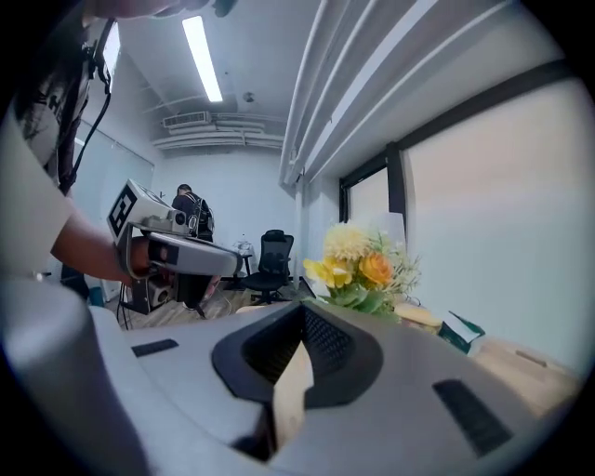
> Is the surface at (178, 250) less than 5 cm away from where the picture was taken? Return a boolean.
false
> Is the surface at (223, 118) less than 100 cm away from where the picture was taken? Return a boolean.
false
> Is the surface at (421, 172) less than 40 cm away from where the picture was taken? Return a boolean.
false
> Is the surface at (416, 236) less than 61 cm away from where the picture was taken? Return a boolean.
false
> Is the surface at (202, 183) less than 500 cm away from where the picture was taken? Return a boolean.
true
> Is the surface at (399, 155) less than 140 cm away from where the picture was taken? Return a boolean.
true
